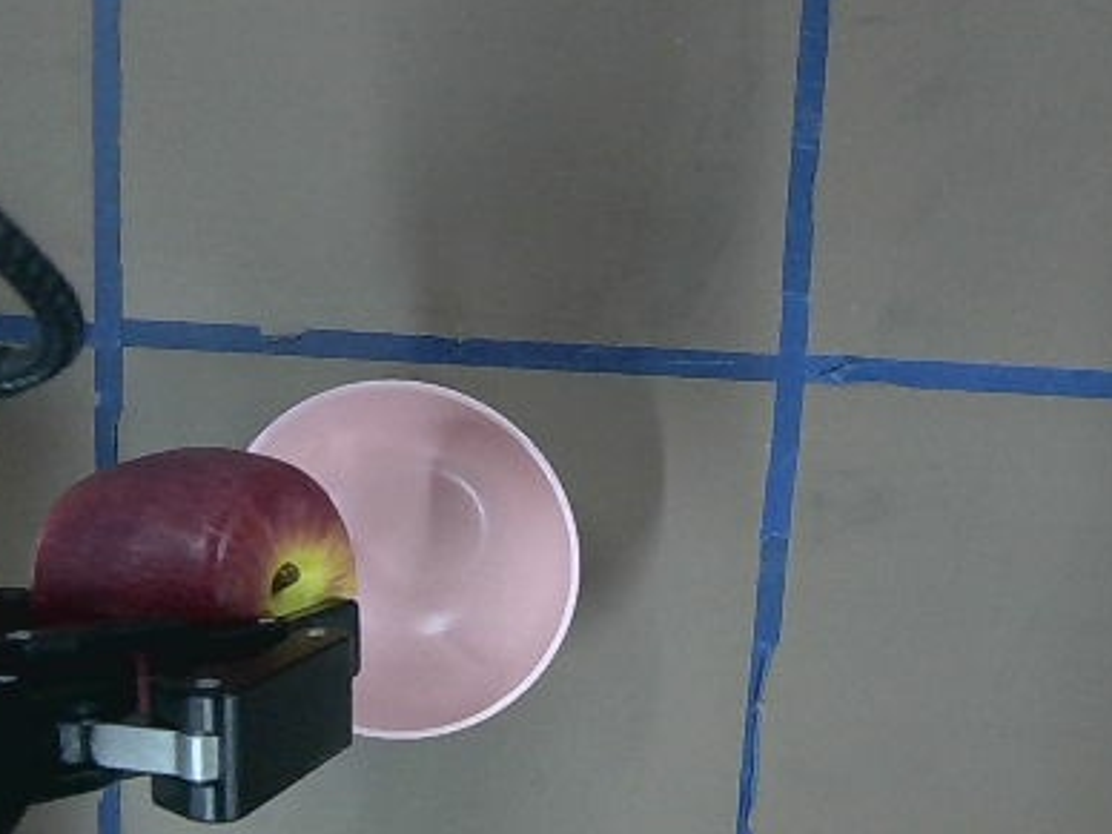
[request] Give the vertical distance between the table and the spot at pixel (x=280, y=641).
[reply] 7.7 in
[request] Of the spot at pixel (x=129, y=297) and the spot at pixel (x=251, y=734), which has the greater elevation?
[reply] the spot at pixel (x=251, y=734)
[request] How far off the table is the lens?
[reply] 18.8 in
